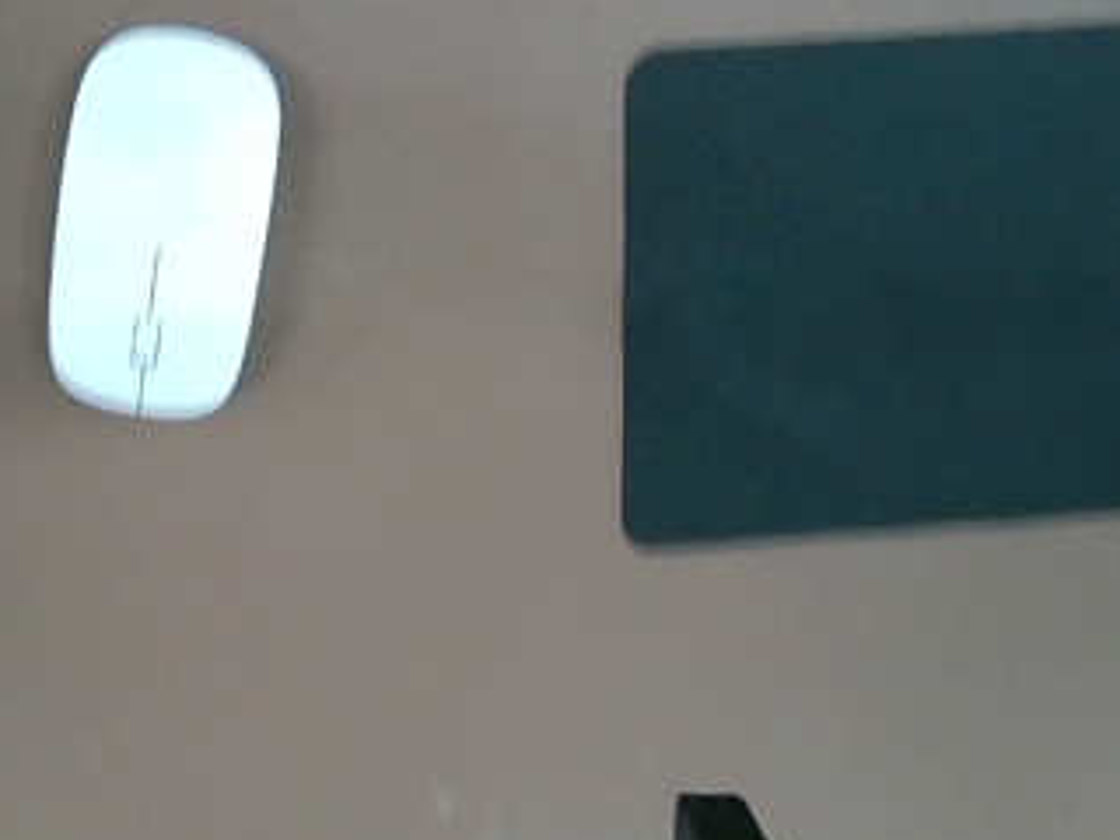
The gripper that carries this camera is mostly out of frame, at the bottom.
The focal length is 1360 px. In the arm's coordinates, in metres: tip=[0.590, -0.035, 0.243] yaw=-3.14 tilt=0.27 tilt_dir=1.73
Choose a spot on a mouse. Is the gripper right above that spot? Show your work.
Mouse: pixel (180, 106)
Going straight down, the gripper lands at: (290, 232)
Offset right in the picture ≈ -0.029 m
Offset up in the picture ≈ 0.040 m
Picture right, in the arm's axes = (cos(yaw), sin(yaw)) = (cos(-3.14), sin(-3.14)) = (-1.000, -0.002)
Picture up, in the arm's axes = (-sin(yaw), cos(yaw)) = (0.002, -1.000)
Move = offset right × picture right + offset up × picture up = -0.029 × (-1.000, -0.002) + 0.040 × (0.002, -1.000) = (0.029, -0.040) m
New position = tip + move = (0.590, -0.035) + (0.029, -0.040) = (0.619, -0.075) m
Length of the move = √(0.029² + (-0.040)²) = 0.049 m
Lined up (within 0.02 m)? 0.049 ≥ 0.02, so no
